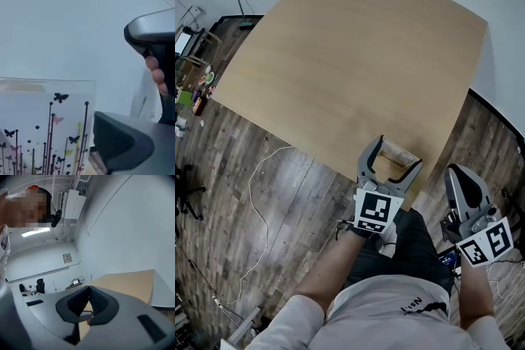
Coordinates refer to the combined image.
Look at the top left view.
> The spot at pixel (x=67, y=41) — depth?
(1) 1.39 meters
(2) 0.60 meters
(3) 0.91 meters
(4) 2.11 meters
3
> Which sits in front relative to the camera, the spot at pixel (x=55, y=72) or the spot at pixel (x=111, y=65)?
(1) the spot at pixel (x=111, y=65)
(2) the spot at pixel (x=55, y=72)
2
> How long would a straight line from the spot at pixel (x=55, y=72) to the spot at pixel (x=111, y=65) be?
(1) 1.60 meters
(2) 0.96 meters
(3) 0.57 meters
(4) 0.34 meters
3
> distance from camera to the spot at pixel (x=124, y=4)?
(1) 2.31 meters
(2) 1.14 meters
2
